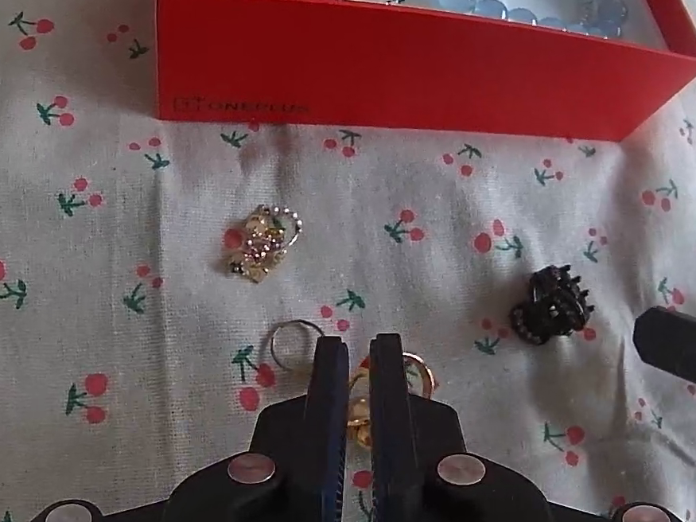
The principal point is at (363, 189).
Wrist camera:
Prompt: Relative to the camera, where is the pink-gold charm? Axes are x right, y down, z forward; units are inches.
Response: -1.2, 0.6, 6.5

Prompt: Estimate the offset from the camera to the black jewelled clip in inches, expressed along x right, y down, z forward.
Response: 2.2, 1.4, 6.8

